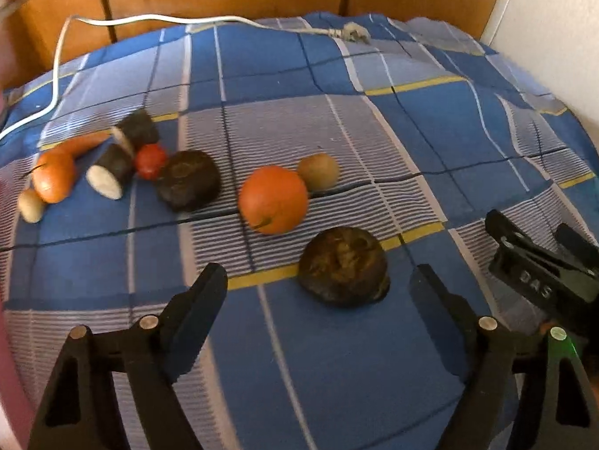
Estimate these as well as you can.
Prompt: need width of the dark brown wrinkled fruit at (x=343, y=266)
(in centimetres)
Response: I'd say 4.7 centimetres.

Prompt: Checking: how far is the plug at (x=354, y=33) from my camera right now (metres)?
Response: Looks like 0.310 metres.

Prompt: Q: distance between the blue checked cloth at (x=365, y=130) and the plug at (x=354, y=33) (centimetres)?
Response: About 17.3 centimetres.

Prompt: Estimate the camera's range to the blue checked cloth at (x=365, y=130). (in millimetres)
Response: About 229 millimetres from the camera.

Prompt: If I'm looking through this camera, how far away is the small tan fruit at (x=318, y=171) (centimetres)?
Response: I'd estimate 17.2 centimetres.

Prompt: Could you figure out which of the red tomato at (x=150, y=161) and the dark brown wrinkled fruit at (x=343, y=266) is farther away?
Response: The more distant is the red tomato.

